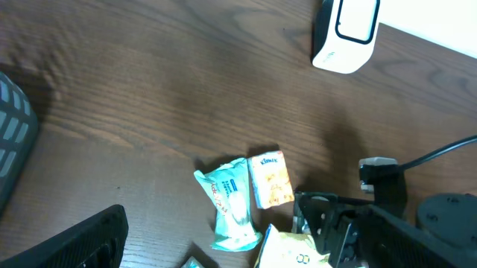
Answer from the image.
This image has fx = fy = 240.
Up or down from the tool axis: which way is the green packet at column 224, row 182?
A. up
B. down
B

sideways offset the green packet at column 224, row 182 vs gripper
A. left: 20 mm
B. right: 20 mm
A

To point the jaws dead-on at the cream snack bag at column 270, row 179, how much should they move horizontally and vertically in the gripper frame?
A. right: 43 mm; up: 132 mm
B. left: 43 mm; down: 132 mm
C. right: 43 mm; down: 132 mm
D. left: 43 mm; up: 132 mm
C

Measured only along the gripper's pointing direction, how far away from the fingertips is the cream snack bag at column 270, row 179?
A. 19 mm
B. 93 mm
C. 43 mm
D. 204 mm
D

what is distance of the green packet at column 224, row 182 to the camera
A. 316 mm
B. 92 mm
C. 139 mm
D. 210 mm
A

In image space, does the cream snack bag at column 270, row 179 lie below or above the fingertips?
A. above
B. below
A

